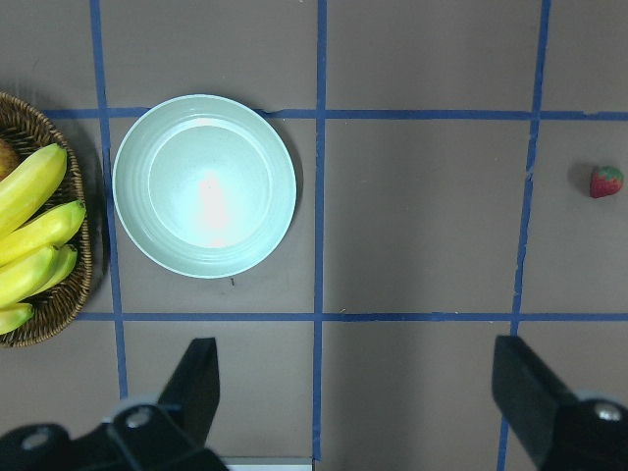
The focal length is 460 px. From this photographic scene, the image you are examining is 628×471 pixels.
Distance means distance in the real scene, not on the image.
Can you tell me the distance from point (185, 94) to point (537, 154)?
395mm

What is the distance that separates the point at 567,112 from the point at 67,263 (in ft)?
1.851

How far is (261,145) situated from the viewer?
1.631 feet

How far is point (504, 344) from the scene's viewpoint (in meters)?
0.136

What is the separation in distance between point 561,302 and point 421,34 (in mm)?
352

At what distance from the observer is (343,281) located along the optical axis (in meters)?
0.540

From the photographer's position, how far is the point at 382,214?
0.526m

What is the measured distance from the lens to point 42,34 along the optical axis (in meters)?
0.483

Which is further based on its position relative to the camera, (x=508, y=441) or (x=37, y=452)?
(x=508, y=441)

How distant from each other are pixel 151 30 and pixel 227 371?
396mm

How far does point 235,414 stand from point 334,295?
0.645 ft

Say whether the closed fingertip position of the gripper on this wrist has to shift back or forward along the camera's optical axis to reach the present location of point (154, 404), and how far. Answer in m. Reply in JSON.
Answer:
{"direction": "back", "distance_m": 0.053}

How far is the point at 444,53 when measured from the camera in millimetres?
493

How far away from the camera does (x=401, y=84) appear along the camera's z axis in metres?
0.499

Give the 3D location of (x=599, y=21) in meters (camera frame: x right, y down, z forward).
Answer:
(0.298, -0.228, 0.490)

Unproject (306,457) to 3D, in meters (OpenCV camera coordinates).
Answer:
(-0.019, 0.286, 0.585)

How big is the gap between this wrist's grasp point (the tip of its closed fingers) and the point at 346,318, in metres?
0.396

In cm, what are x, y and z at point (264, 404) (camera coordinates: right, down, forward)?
(-7.1, 21.2, 57.0)

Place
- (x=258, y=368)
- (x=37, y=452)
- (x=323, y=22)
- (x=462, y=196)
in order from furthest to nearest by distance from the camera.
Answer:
(x=258, y=368) → (x=462, y=196) → (x=323, y=22) → (x=37, y=452)

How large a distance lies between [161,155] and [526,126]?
404 mm

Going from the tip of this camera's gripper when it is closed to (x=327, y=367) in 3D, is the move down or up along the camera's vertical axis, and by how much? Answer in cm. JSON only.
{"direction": "down", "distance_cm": 12.5}

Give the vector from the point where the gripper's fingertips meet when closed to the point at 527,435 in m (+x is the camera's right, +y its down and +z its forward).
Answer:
(0.043, 0.014, -0.039)

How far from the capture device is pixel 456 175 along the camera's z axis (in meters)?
0.518

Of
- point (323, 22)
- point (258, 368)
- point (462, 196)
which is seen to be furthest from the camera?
point (258, 368)

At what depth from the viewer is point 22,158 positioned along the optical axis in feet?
1.617

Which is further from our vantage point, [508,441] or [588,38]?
[508,441]

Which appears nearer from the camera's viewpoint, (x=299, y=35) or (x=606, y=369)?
(x=299, y=35)
